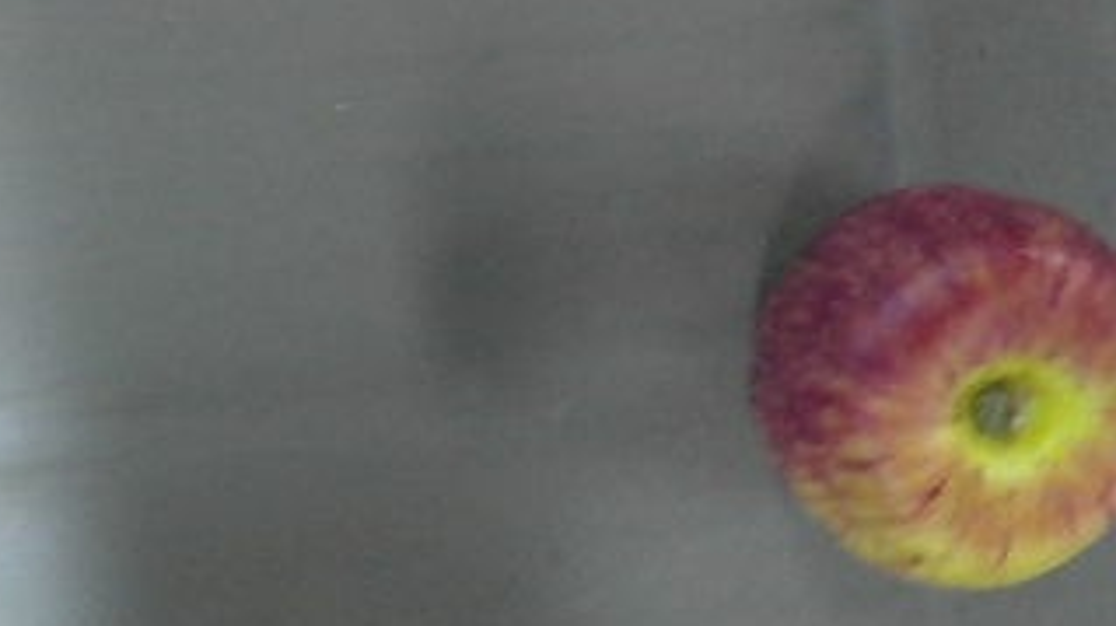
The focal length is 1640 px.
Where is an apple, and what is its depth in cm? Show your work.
Location: (960, 386)
Edges: (810, 242), (1114, 520)
Size in the image = √((1114 - 810)² + (520 - 242)²) = 412 px
Real size ≈ 7.0 cm
Depth = focal length × real size / size in the image = 1640 × 7.0 / 412 = 27.9 cm
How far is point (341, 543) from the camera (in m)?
0.34
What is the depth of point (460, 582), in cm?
33.7
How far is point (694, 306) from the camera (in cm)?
33.2
